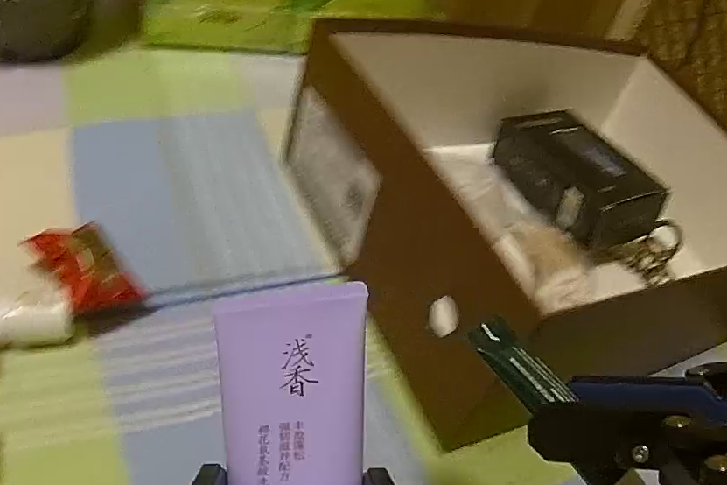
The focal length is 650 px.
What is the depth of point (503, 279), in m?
0.26
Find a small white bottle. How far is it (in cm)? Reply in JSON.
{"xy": [26, 322], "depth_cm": 31.8}
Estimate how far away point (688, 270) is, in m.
0.48
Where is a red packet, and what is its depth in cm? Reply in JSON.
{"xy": [83, 270], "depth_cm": 33.2}
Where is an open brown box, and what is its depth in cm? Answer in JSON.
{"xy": [415, 270], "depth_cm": 32.7}
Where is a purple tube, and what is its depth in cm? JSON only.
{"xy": [291, 431], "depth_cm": 14.7}
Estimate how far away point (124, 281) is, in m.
0.35
